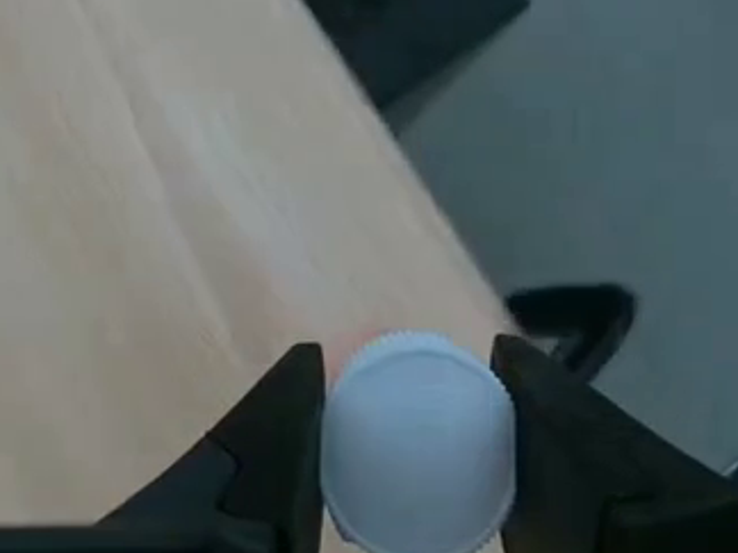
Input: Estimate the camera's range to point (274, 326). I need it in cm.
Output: 19.9 cm
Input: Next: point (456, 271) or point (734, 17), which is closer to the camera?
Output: point (456, 271)
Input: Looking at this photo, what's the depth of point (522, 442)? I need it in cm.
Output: 7.6 cm
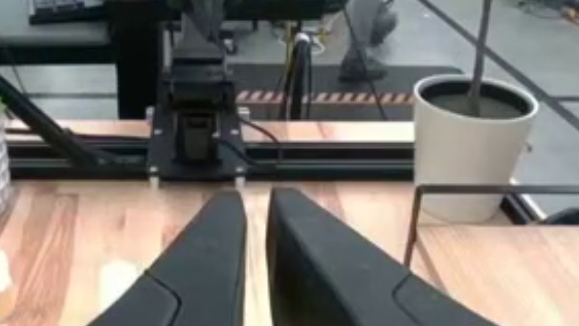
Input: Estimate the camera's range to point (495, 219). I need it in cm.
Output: 83.6 cm
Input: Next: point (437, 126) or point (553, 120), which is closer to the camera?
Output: point (437, 126)
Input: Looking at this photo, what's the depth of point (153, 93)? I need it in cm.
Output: 135.5 cm
